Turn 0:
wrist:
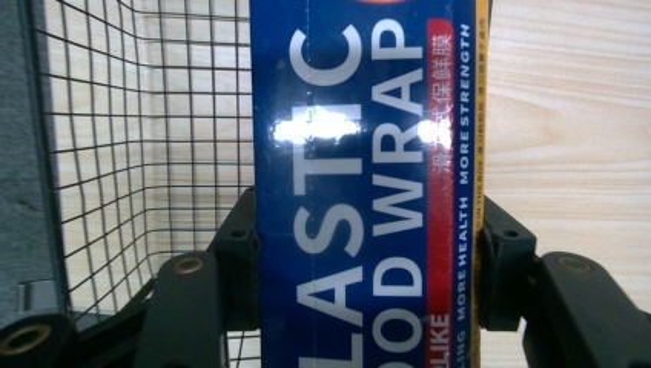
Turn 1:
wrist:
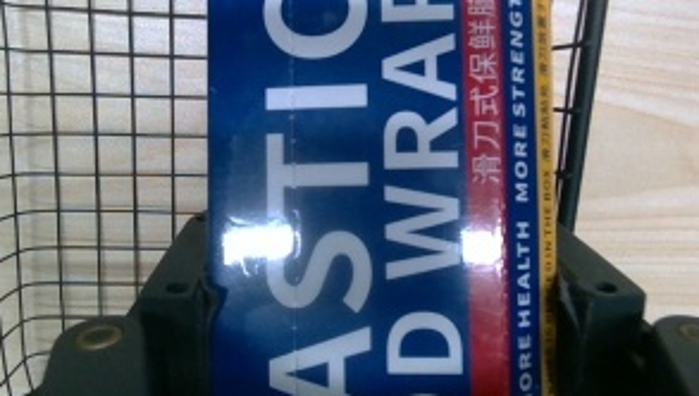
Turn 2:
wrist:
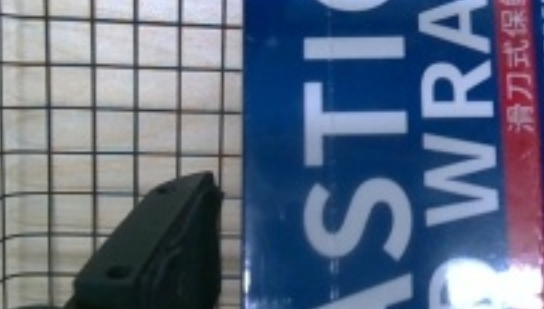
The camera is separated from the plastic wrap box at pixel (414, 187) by 3.0 in.
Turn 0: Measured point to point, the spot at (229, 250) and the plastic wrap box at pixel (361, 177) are 1.3 in apart.
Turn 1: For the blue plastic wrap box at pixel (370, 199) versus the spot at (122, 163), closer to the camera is the blue plastic wrap box at pixel (370, 199).
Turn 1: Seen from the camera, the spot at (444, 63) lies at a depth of 2.9 in.
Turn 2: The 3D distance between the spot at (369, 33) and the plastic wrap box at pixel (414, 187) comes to 0.9 in.
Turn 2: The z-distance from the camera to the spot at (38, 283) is 7.4 in.
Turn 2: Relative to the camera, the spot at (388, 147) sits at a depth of 3.1 in.
